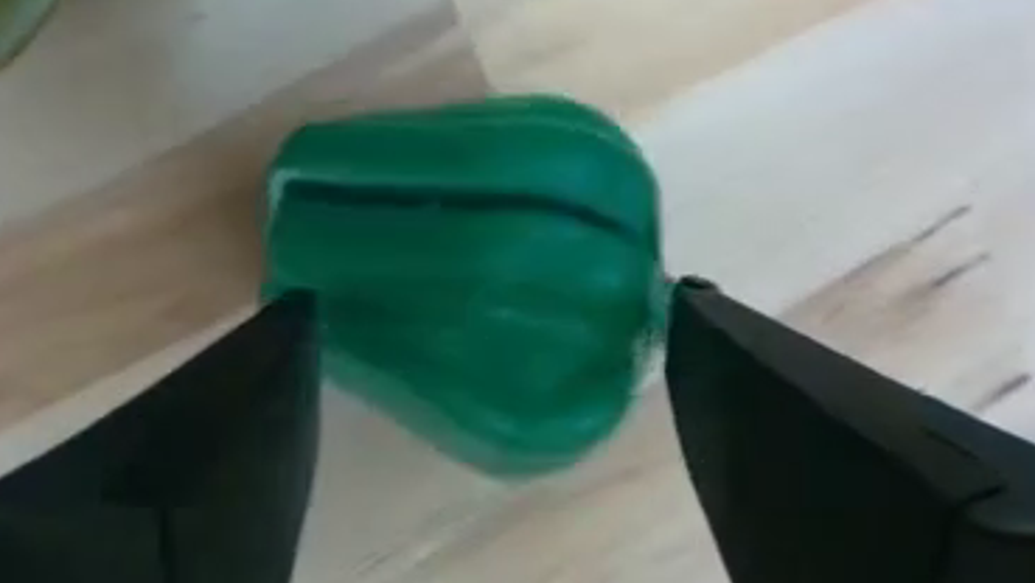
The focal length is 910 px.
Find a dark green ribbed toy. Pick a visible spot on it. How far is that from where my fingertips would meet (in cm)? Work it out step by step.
Where the fingertips would meet: at (488, 328), depth ≈ 11.0 cm
Dark green ribbed toy: at (461, 228), depth ≈ 11.4 cm
Forward = object depth - fingertip depth = 11.4 - 11.0 = 0.4 cm
Right of the fingertips ≈ -0.3 cm
Down from the fingertips ≈ -1.2 cm
Distance = √(forward² + right² + down²) = √(0.4² + (-0.3)² + (-1.2)²) = 1.3 cm
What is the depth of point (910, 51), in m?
0.17
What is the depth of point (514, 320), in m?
0.11
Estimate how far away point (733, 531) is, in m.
0.09
